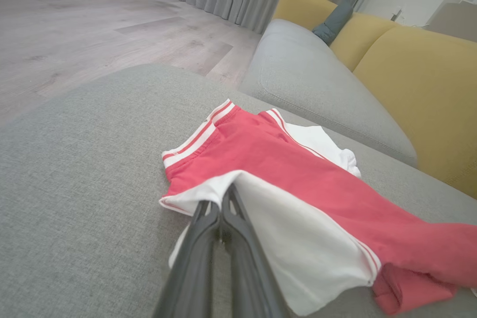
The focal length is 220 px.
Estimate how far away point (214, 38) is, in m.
2.198
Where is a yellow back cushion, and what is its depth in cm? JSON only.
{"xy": [430, 73], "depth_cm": 76.6}
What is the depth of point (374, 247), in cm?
15.7
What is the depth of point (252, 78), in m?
0.676
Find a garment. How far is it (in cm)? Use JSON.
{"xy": [344, 242], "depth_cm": 11.8}
